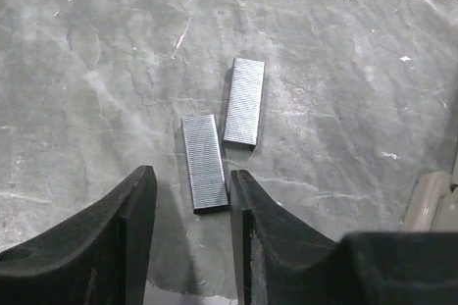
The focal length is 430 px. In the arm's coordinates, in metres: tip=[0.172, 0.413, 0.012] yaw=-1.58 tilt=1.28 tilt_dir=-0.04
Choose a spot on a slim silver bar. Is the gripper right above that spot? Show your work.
Slim silver bar: at (248, 69)
Going straight down, the gripper lands at: (192, 179)
Error right in the picture ≈ 0.021 m
Error up in the picture ≈ 0.045 m
Picture right, in the arm's axes = (cos(yaw), sin(yaw)) = (cos(-1.58), sin(-1.58)) = (-0.009, -1.000)
Picture up, in the arm's axes = (-sin(yaw), cos(yaw)) = (1.000, -0.009)
Move = error right × picture right + error up × picture up = 0.021 × (-0.009, -1.000) + 0.045 × (1.000, -0.009) = (0.045, -0.021) m
New position = tip + move = (0.172, 0.413) + (0.045, -0.021) = (0.217, 0.392) m
Length of the move = √(0.045² + (-0.021)²) = 0.050 m
Lined up (within 0.02 m)? 0.050 ≥ 0.02, so no
